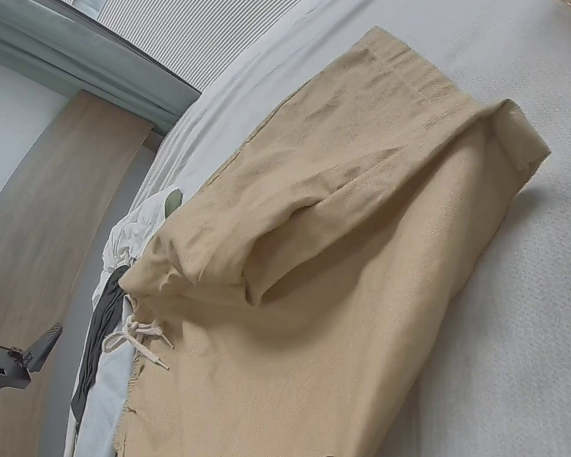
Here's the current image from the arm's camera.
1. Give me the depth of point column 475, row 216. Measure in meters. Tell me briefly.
Seen from the camera, point column 475, row 216 lies at a depth of 0.097 meters.
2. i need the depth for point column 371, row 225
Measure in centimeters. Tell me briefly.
The distance from the camera to point column 371, row 225 is 13.7 centimeters.
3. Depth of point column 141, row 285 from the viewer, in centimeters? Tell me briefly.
Along the camera's viewing axis, point column 141, row 285 is 27.9 centimeters out.
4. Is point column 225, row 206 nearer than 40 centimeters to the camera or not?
yes
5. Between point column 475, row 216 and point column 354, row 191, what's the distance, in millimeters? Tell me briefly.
The Euclidean distance from point column 475, row 216 to point column 354, row 191 measures 52 millimeters.
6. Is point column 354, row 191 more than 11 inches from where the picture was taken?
no
